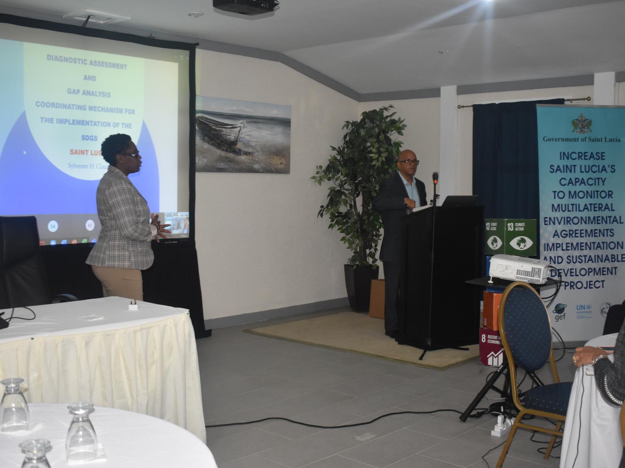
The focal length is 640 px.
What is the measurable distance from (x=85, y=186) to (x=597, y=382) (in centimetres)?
421

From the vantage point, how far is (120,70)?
5454 mm

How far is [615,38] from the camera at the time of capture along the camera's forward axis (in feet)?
18.1

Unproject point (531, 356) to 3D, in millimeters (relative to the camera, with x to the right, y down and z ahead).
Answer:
(1069, 597, 3129)

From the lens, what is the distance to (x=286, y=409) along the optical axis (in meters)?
4.07

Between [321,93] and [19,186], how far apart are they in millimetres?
3670

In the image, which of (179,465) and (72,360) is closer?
(179,465)

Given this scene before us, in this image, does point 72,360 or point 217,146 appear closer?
point 72,360

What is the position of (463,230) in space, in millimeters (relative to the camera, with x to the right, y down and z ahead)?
(1286, -27, 5457)

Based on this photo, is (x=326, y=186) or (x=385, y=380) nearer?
(x=385, y=380)

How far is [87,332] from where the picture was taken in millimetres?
2702

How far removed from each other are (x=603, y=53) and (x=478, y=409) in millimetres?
3651

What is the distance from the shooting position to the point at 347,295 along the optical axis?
7851mm

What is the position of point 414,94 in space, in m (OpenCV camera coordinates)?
(1.21, -1.65, 7.57)

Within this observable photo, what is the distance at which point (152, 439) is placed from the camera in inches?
60.2

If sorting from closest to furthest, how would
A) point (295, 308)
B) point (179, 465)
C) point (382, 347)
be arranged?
point (179, 465), point (382, 347), point (295, 308)

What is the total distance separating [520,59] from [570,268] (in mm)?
2089

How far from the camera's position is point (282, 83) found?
6.94 metres

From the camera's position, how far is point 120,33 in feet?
17.8

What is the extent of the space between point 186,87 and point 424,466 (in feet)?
13.5

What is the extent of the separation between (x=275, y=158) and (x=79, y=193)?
2291 millimetres

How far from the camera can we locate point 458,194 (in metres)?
7.37

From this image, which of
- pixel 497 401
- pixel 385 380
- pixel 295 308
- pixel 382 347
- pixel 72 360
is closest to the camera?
pixel 72 360
